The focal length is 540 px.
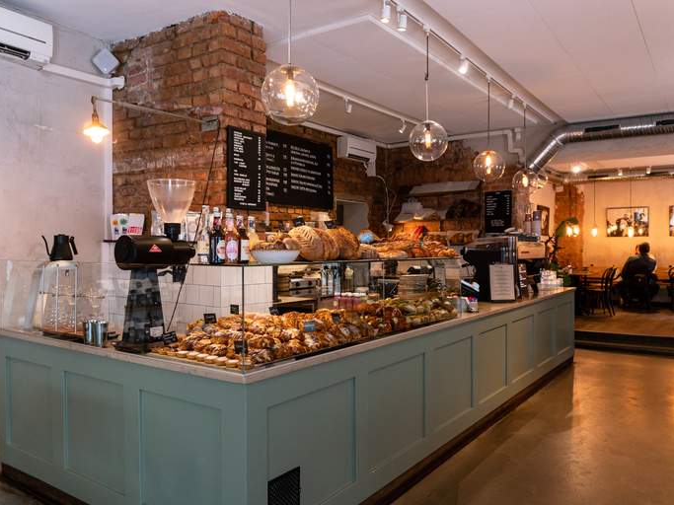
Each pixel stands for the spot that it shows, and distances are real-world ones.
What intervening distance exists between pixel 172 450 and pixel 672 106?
23.9 feet

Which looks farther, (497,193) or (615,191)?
(615,191)

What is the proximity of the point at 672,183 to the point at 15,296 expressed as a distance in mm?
13485

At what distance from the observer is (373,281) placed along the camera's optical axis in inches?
128

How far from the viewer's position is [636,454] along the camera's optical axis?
3718 millimetres

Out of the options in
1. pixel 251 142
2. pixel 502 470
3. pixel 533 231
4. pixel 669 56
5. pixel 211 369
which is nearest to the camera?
pixel 211 369

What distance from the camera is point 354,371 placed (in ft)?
9.04

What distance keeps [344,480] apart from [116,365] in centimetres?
125

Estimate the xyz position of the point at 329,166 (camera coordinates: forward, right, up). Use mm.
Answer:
(7701, -111, 1225)

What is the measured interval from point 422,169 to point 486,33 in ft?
14.4

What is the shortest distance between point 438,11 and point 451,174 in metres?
4.67

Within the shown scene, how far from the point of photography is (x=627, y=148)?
7.86 meters

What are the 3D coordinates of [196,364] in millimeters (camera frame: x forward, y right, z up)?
(2327, -598, -479)

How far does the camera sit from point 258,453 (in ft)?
7.21

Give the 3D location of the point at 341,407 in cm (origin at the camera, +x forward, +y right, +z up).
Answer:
(268, 2, -77)

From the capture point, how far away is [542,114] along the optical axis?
7298 mm

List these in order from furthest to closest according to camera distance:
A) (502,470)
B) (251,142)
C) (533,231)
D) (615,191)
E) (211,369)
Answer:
1. (615,191)
2. (533,231)
3. (251,142)
4. (502,470)
5. (211,369)

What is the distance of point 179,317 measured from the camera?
8.67 feet

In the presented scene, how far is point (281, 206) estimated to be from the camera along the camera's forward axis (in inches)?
277

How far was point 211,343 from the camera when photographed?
245 centimetres

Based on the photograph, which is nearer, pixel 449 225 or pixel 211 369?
pixel 211 369

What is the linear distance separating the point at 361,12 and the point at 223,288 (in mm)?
2676

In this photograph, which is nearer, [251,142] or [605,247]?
[251,142]
